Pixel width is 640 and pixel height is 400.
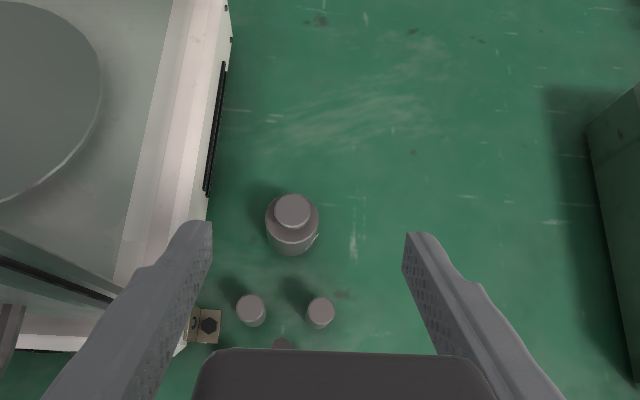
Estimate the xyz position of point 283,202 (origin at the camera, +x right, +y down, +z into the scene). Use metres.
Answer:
(-0.027, 0.002, 0.323)

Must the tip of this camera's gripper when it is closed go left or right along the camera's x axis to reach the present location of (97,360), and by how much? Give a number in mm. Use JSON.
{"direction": "left", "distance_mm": 41}

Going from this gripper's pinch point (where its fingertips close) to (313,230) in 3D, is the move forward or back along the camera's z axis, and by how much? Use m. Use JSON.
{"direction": "forward", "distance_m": 0.168}

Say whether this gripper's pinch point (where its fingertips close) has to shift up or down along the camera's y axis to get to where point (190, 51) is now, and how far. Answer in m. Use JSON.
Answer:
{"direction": "up", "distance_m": 0.131}

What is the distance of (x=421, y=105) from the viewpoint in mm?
433

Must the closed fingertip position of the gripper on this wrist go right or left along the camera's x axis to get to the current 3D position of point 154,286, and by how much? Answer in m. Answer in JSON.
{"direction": "left", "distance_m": 0.040}

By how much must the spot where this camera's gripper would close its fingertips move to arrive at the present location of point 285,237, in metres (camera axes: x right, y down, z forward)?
(-0.022, 0.011, 0.164)

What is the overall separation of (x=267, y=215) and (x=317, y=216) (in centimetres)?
3.9

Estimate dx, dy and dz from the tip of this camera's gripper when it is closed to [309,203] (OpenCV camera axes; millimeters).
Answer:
(-4, -15, 175)

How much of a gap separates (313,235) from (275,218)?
0.121 ft

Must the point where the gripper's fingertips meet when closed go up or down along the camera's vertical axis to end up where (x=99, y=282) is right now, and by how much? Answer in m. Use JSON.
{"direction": "down", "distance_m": 0.021}

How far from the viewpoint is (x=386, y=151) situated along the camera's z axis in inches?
16.21

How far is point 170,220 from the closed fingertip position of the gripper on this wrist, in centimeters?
15.0

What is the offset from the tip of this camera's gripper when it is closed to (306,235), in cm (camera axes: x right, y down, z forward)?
(-0.6, 1.0, 16.6)

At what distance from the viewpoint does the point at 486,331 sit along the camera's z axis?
0.108 metres

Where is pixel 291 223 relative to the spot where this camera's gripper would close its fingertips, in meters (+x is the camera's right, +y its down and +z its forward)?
(-0.017, -0.001, 0.150)

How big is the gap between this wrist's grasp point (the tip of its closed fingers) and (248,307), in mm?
160

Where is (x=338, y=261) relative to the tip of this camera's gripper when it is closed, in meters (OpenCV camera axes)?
(0.020, 0.035, 0.203)

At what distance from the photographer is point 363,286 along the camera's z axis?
36.5 cm

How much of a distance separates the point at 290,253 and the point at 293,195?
59mm
